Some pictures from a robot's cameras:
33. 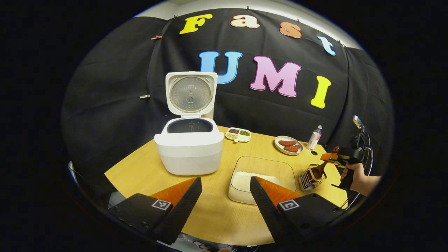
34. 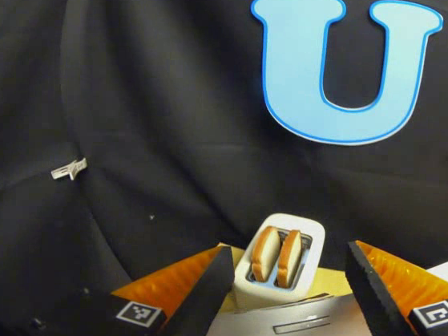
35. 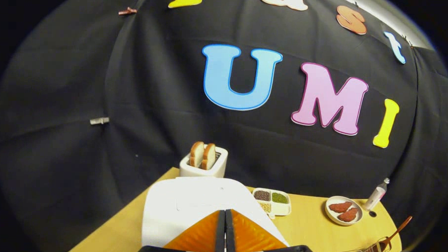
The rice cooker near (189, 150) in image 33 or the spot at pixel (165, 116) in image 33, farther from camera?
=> the spot at pixel (165, 116) in image 33
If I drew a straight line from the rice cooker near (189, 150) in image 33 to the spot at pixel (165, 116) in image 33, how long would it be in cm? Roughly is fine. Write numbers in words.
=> eighty-six centimetres
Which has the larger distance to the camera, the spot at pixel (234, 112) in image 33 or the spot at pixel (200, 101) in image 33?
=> the spot at pixel (234, 112) in image 33
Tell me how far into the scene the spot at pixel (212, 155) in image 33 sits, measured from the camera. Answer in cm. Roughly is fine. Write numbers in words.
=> thirty-four centimetres
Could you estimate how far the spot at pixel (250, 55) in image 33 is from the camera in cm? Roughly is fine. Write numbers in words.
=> sixty-three centimetres
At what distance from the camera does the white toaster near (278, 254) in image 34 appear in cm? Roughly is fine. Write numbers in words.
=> forty centimetres
